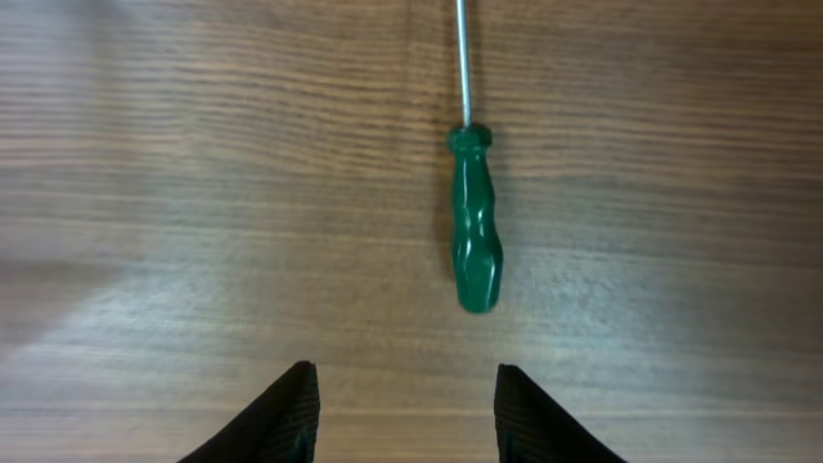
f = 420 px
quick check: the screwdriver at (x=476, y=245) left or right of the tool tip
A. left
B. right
B
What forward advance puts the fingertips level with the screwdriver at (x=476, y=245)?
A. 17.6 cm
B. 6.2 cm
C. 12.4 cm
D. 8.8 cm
B
